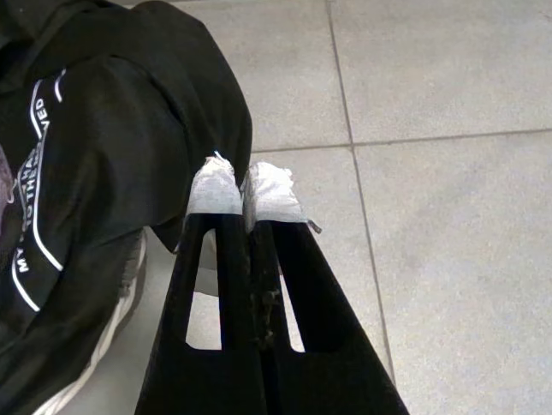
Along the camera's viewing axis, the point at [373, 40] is 30.1in out.
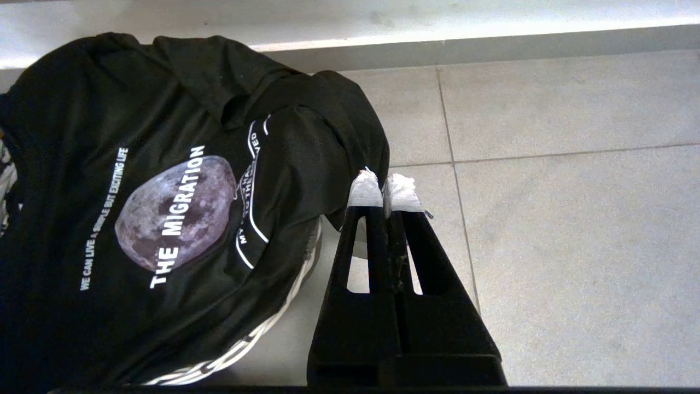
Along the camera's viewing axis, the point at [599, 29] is 27.3in out.
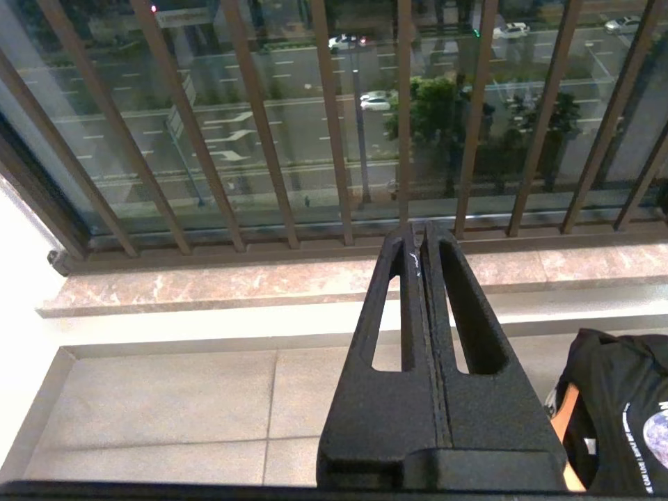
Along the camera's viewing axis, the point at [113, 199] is 38.8in out.
